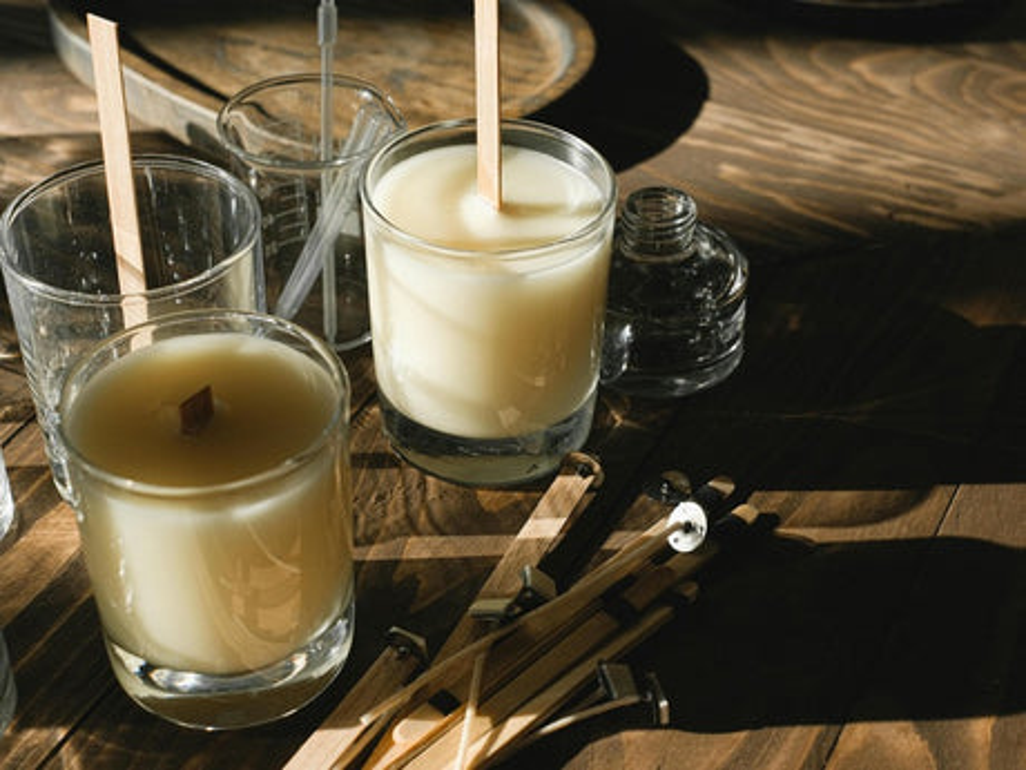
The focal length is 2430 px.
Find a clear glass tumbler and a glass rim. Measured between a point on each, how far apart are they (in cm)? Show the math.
Clear glass tumbler: pixel (217, 512), depth ~ 63.5 cm
Glass rim: pixel (237, 324), depth ~ 68.4 cm
Difference across the image ~ 5.0 cm
Depth difference = 68.4 - 63.5 = 4.9 cm
Distance = sqrt(difference across the image**2 + depth difference**2) = sqrt(5.0**2 + 4.9**2) = 7.0 cm
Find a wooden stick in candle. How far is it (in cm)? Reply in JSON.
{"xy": [117, 161], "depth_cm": 68.6}
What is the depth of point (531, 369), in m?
0.75
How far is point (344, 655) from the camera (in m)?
0.71
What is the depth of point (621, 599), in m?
0.73
